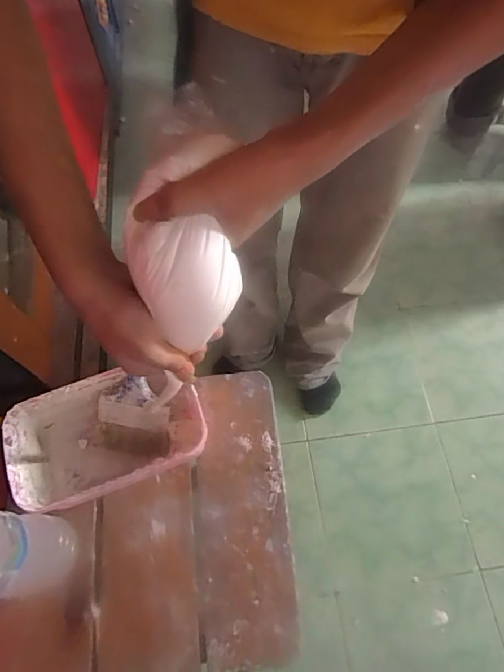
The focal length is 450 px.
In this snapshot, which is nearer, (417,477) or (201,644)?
(201,644)

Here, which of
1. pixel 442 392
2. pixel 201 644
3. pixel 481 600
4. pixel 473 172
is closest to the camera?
pixel 201 644

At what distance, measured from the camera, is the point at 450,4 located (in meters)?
0.287

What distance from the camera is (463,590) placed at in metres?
0.922

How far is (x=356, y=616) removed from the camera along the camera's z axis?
0.896 metres

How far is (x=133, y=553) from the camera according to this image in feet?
1.546

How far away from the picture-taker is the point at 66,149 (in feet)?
1.076

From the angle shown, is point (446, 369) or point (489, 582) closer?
point (489, 582)

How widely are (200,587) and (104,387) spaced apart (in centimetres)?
22.6

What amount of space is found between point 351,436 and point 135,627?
663 millimetres

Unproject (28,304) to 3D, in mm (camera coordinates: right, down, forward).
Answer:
(-427, -61, 864)

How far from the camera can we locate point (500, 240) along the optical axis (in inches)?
48.98

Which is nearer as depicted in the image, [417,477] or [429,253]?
[417,477]

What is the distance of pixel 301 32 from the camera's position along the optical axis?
15.81 inches

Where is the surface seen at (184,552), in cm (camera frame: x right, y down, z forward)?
(-7.0, 22.3, 47.7)

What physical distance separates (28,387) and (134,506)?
1.344 ft

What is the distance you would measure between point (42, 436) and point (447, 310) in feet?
3.291

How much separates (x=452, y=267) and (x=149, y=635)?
3.622 ft

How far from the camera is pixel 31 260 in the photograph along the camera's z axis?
2.954 ft

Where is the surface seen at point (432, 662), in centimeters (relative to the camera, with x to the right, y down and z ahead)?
(34.2, 61.8, 87.7)

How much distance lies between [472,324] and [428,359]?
15.7cm

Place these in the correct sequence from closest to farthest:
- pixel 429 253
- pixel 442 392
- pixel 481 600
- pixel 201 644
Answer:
pixel 201 644, pixel 481 600, pixel 442 392, pixel 429 253

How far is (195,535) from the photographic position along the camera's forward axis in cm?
48.4
